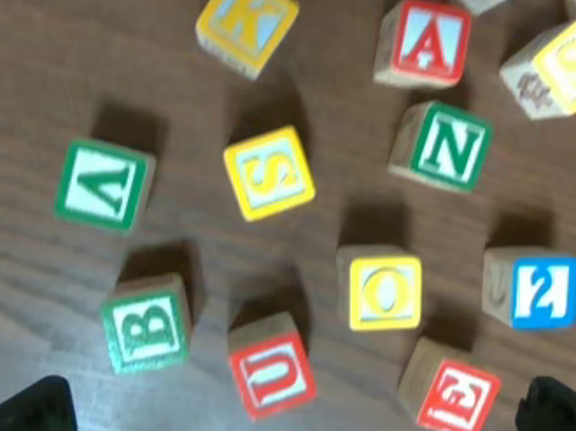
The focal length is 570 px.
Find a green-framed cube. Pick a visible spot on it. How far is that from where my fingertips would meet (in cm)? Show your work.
Where the fingertips would meet: pixel (287, 410), depth ≈ 9.5 cm
Green-framed cube: pixel (442, 146), depth ≈ 23.2 cm
Ahead = object depth - fingertip depth = 23.2 - 9.5 = 13.7 cm
Right of the fingertips ≈ 6.2 cm
Down from the fingertips ≈ -5.9 cm
Distance = √(ahead² + right² + down²) = √(13.7² + 6.2² + (-5.9)²) = 16.2 cm
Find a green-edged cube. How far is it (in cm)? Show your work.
Position in the image: (107, 170)
Edges: (64, 175), (145, 195)
Apparent size = √((145 - 64)² + (195 - 175)²) = 83 px
True size ≈ 3.1 cm
Depth = focal length × true size / apparent size = 570 × 3.1 / 83 = 21.3 cm
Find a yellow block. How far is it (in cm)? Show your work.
Position in the image: (266, 163)
Edges: (256, 136), (282, 211)
Apparent size = √((282 - 256)² + (211 - 136)²) = 79 px
True size ≈ 3.1 cm
Depth = focal length × true size / apparent size = 570 × 3.1 / 79 = 22.4 cm
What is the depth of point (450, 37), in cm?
22.8
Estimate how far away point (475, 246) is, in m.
0.27
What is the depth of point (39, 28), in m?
0.24
